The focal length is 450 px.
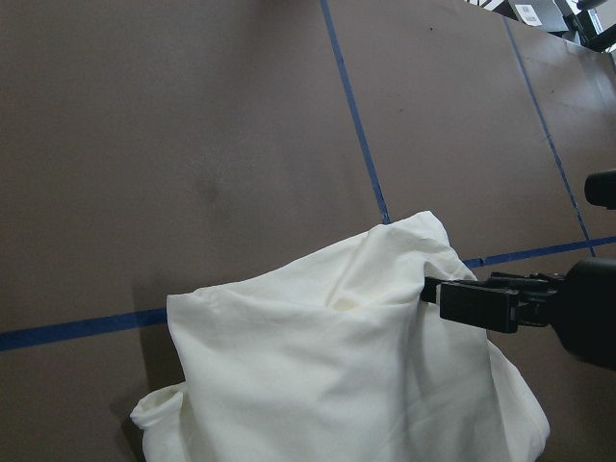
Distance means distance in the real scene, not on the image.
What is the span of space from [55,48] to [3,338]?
0.202 metres

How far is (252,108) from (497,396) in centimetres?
33.3

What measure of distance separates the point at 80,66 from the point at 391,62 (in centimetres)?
34.6

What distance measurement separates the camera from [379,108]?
1.615 feet

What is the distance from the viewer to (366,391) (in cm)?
32.1

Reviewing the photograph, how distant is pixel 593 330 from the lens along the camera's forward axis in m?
0.239

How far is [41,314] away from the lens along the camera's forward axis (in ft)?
0.856

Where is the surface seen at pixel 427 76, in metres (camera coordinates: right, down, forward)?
(0.150, -0.198, 0.565)

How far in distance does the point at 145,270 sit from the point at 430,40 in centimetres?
48.9

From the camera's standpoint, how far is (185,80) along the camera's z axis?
1.206 ft

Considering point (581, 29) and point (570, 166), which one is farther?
point (581, 29)

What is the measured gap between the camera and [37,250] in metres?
0.270

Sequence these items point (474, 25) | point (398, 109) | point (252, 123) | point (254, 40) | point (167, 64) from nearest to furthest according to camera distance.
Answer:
point (167, 64)
point (252, 123)
point (254, 40)
point (398, 109)
point (474, 25)

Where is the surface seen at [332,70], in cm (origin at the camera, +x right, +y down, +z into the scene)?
(2.5, -17.1, 46.9)

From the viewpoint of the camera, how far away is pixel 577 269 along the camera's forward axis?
247mm

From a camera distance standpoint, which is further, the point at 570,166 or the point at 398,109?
the point at 570,166

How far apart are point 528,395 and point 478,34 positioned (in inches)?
20.63

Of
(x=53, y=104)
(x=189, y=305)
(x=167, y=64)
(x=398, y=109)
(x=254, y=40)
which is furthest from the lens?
(x=398, y=109)

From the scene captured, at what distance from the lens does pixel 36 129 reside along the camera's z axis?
0.292 metres

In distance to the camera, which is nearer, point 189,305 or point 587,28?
point 189,305

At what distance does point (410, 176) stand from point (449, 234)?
0.076m

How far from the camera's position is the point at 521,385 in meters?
0.430

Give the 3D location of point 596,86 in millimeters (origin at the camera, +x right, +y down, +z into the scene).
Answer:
(570, -292, 882)
